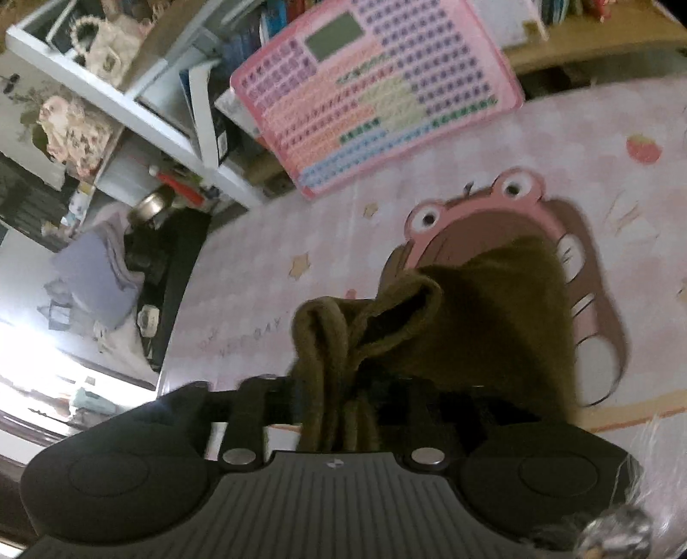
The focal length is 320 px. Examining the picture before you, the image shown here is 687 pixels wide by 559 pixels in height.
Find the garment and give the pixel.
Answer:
(472,310)

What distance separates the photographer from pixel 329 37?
0.956 ft

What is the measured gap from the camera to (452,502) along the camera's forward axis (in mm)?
44

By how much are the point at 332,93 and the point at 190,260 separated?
0.480 m

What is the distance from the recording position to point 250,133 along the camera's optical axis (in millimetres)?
438

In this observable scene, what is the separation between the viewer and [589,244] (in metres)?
0.183

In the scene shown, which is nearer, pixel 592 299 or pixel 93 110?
pixel 592 299

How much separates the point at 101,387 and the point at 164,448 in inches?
129.68

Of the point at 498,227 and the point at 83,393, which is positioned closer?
the point at 498,227

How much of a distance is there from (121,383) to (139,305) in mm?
2298

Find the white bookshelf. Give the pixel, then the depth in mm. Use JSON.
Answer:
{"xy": [129, 108], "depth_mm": 367}

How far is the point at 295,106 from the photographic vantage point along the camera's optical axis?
1.191ft

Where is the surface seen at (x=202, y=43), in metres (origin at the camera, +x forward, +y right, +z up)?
(0.501, -0.279, 0.521)

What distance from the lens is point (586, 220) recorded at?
0.190m

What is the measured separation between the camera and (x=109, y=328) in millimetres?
624

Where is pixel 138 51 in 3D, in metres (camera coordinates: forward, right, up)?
(0.290, -0.265, 0.322)

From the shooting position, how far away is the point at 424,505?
44 mm

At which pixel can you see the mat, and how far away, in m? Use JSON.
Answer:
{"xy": [258, 258], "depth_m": 0.478}

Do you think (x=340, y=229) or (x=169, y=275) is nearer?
(x=340, y=229)

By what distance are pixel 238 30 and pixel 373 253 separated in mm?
382
